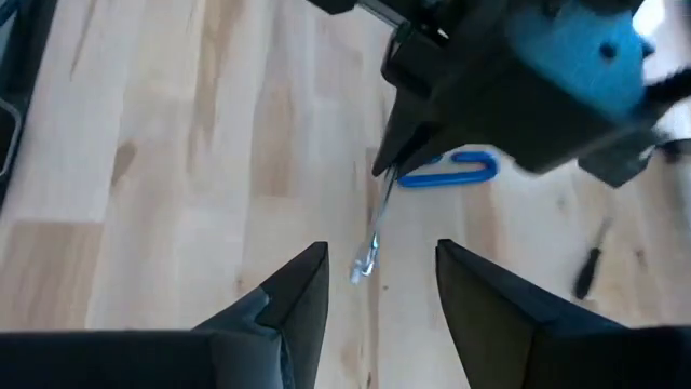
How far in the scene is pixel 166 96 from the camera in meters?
0.253

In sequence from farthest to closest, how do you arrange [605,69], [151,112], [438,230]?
[438,230], [151,112], [605,69]

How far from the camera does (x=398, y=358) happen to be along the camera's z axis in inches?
9.83

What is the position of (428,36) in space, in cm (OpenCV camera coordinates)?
(3.2, -6.6, 14.5)

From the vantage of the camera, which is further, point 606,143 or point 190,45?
point 190,45

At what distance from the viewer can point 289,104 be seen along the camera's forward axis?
279 millimetres

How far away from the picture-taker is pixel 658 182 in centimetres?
38.4

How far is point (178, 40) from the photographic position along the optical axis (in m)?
0.267

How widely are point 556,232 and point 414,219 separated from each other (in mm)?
146

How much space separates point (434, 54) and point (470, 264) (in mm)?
96

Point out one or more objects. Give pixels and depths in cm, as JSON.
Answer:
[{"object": "thin black-handled screwdriver", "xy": [588, 269], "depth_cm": 32.0}, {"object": "blue-handled bent key", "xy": [448, 171], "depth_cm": 30.5}]

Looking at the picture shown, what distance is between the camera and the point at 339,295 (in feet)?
0.819

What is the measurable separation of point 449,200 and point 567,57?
0.706 ft

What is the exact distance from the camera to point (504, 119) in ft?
0.330

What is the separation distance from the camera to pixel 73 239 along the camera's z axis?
0.212m

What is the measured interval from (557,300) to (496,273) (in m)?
0.015

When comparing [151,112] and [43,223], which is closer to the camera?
[43,223]

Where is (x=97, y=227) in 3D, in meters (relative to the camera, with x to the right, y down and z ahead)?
(-0.160, 0.021, 0.218)
